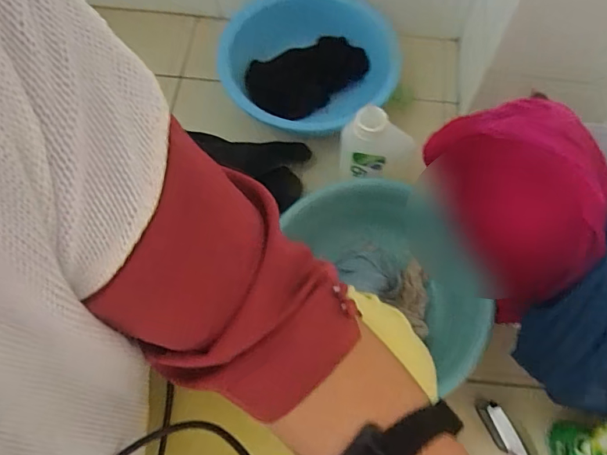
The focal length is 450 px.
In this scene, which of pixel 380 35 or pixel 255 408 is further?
pixel 380 35

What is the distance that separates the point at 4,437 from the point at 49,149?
0.142m

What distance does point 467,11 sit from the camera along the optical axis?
1174 mm

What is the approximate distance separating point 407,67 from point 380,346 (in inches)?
46.37

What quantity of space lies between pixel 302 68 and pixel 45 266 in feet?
3.129

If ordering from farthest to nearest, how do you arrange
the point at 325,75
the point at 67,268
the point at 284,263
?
the point at 325,75
the point at 284,263
the point at 67,268

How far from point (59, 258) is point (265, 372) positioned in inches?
5.17

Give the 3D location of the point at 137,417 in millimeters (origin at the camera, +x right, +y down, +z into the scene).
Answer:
(-110, 127, 313)

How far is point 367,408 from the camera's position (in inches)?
9.89

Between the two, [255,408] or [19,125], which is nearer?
[19,125]

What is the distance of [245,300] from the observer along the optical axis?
0.271m

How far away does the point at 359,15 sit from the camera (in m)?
1.088

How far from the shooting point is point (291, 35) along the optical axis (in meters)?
1.162

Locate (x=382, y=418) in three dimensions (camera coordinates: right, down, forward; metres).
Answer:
(0.044, 0.106, 0.249)

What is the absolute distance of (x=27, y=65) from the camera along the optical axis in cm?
15.2

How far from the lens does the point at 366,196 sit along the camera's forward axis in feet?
2.838

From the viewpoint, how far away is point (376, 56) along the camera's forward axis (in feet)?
3.630

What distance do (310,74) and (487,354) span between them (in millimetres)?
718

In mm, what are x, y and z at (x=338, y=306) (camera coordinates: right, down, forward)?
(22, 49, 279)

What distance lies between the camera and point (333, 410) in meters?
0.257

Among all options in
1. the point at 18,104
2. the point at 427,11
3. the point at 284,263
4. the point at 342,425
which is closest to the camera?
the point at 18,104

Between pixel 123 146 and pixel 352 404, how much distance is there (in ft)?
0.583

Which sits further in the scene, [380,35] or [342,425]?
[380,35]
